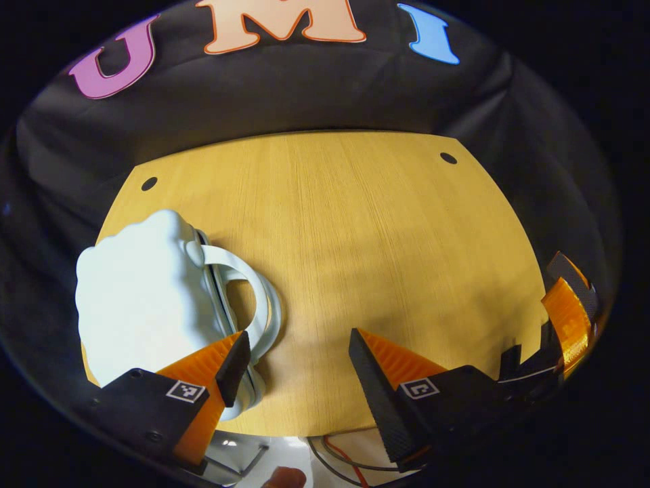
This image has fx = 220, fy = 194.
Can you tell me whether the spot at <197, 178> or the spot at <458, 340> is closer to the camera? Answer in a sentence. -> The spot at <458, 340> is closest.
is the spot at <288, 192> further away than 1000 mm from cam
Answer yes or no. -> no
Between the spot at <393, 326> and the spot at <311, 221>, what's closest to the camera? Tell me briefly. -> The spot at <393, 326>.
